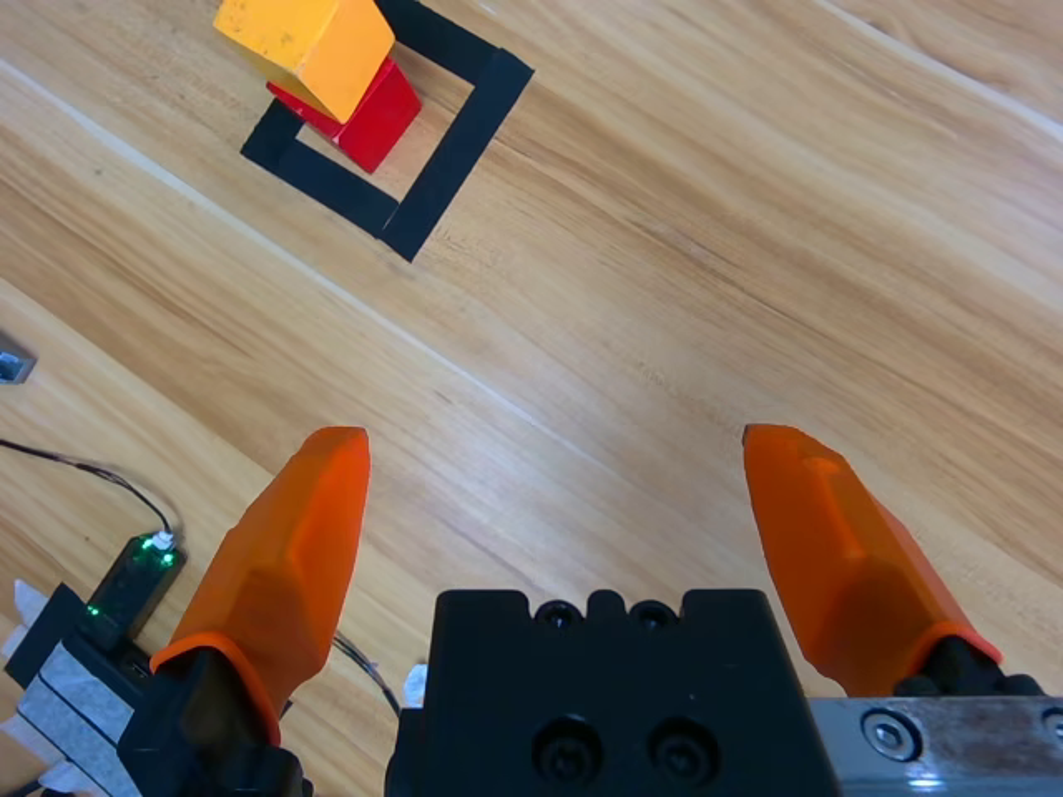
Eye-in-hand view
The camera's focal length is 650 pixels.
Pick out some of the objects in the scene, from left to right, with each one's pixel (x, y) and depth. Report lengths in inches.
1. small metal bracket: [17, 364], 12.4 in
2. yellow block: [326, 53], 8.9 in
3. red block: [389, 105], 10.7 in
4. black tape square: [499, 78], 11.5 in

